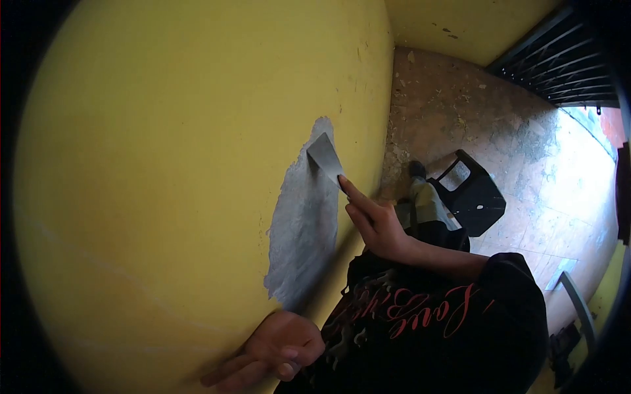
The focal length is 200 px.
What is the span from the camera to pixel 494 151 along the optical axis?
965 mm

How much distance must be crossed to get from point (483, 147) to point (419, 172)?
51.4cm

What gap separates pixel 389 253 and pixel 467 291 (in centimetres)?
14.1

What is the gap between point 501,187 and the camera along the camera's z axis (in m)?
1.018

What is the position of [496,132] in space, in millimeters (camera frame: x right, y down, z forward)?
(1162, -408, 930)

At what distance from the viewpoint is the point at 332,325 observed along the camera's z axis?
316mm

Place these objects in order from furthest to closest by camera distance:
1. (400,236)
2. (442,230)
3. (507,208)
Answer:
1. (507,208)
2. (442,230)
3. (400,236)

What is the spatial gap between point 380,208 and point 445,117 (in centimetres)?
116.6

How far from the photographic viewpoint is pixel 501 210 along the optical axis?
2.304 feet

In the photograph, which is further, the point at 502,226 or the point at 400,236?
the point at 502,226

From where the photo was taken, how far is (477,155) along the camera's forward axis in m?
1.043

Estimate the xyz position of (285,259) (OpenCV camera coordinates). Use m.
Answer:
(-0.049, 0.087, 0.255)

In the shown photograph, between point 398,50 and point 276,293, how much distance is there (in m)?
1.437

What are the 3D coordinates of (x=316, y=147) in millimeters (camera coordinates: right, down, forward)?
(-9, -62, 267)

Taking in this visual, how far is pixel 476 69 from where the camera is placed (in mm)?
834

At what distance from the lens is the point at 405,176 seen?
1.286 meters

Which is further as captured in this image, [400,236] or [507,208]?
[507,208]

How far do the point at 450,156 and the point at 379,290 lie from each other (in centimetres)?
117.1

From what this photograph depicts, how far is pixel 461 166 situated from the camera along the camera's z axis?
1105 millimetres

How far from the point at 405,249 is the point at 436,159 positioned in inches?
44.51

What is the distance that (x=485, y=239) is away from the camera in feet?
3.836

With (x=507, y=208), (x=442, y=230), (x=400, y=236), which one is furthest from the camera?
(x=507, y=208)
